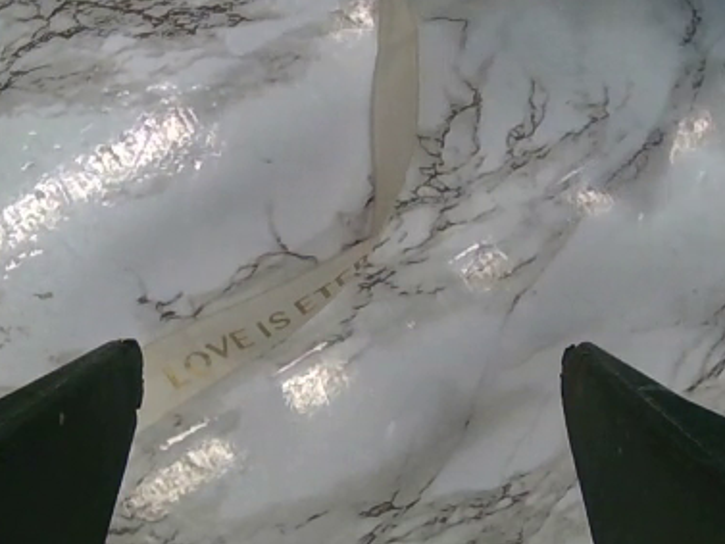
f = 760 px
- Which is farther away in this picture, the point at x=60, y=498 or the point at x=272, y=150? Reply in plain English.
- It would be the point at x=272, y=150.
- How far does the point at x=460, y=541 lie from the point of view of this shot? Reply in plain English.
- It's roughly 309 millimetres from the lens.
- What's the z-distance of the point at x=297, y=298 from the camera? Reply in plain English.
- Somewhere near 284 millimetres.
